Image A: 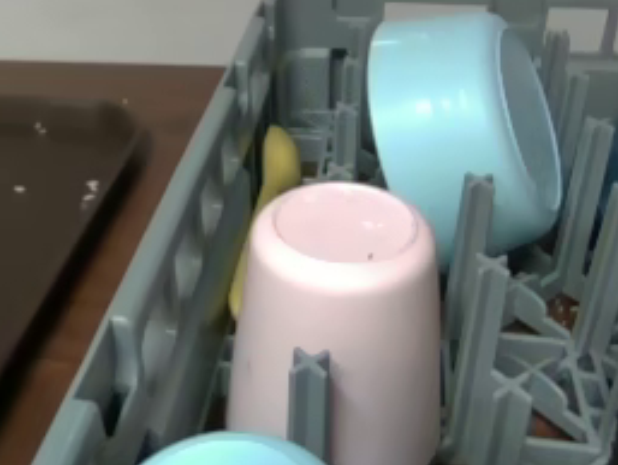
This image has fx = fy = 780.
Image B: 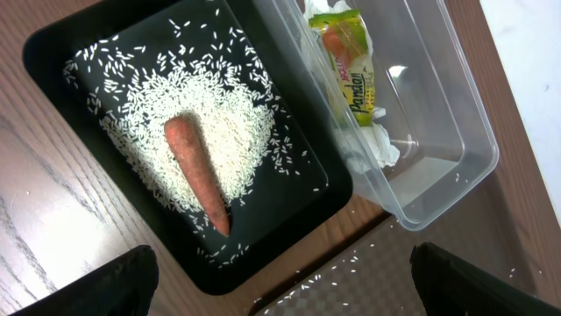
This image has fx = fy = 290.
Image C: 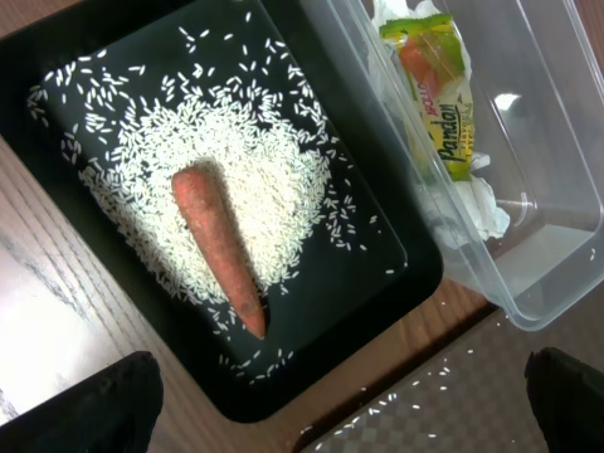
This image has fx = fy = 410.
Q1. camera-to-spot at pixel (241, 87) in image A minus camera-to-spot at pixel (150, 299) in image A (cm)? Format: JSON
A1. {"answer_cm": 13.5}

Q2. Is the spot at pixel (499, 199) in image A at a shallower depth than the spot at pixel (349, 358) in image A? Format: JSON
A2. {"answer": false}

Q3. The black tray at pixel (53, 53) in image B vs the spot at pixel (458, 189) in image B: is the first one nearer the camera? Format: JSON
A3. {"answer": true}

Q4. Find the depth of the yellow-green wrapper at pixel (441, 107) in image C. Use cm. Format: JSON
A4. {"answer_cm": 27.9}

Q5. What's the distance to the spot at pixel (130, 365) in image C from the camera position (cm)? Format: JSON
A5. {"answer_cm": 8.6}

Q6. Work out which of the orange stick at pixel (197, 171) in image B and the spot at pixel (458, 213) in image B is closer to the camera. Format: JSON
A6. {"answer": "orange stick at pixel (197, 171) in image B"}

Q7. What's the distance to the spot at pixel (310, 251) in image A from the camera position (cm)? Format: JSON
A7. {"answer_cm": 23.3}

